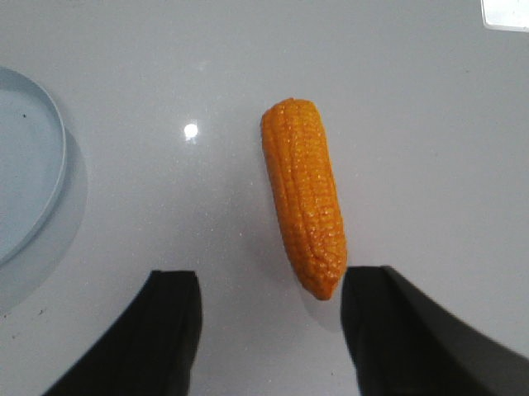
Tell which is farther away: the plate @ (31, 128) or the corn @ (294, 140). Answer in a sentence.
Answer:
Of the plate @ (31, 128) and the corn @ (294, 140), the more remote from the camera is the plate.
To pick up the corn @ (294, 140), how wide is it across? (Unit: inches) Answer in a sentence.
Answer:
In reality, the corn @ (294, 140) is 1.5 in wide.
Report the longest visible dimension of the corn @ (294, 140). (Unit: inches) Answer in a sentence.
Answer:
The actual length of the corn @ (294, 140) is close to 5.3 in.
